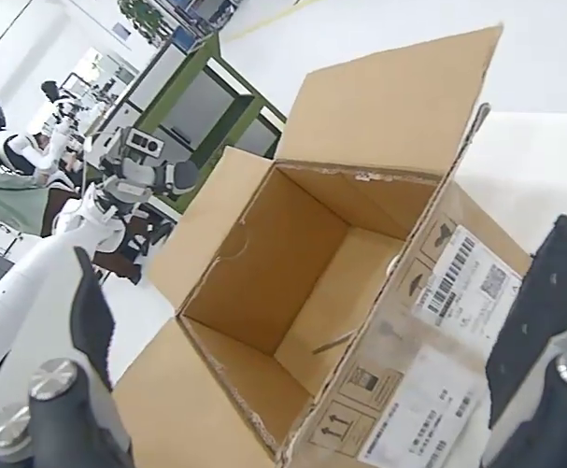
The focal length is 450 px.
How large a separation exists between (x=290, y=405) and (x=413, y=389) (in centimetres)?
14.7

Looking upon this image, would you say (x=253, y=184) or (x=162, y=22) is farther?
(x=162, y=22)

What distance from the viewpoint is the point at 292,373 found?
57.3 cm

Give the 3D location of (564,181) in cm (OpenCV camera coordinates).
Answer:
(28.0, -5.2, 41.8)

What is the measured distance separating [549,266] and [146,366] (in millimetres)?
524

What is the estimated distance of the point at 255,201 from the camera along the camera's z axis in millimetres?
556

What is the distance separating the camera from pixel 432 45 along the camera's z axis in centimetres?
37.0

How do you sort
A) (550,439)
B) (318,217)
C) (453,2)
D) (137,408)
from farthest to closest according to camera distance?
(453,2) → (318,217) → (137,408) → (550,439)

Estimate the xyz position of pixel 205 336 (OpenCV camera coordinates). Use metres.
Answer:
(-0.088, 0.115, 0.513)

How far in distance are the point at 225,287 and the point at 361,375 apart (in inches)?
11.17

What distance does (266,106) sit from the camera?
6.221ft

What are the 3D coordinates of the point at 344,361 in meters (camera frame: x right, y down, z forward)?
(0.039, 0.085, 0.298)

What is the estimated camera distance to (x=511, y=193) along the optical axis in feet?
1.520

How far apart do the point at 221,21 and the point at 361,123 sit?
5767mm

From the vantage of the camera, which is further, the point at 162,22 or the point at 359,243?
the point at 162,22

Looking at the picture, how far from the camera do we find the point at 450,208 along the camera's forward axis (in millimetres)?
311

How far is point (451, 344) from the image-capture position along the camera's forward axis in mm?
339

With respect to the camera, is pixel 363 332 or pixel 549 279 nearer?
pixel 549 279

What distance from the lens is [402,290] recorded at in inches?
12.06

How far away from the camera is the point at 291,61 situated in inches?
142.32

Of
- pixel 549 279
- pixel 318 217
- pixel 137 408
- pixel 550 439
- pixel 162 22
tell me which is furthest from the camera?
pixel 162 22

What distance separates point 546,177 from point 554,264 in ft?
1.374

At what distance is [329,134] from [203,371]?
27.3cm
